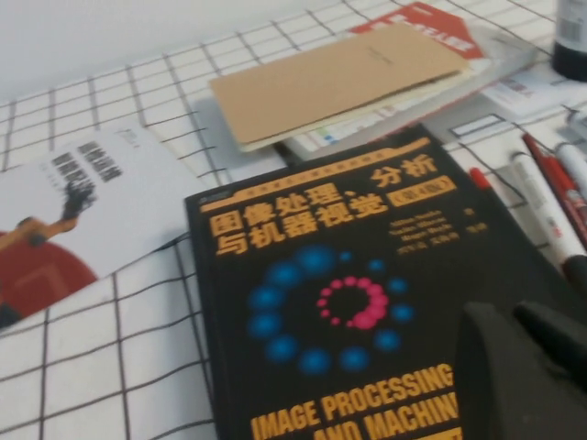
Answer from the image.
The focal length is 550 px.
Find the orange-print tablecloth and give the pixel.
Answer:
not in this picture
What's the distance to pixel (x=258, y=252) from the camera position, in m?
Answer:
0.340
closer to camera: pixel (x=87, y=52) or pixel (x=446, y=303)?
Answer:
pixel (x=446, y=303)
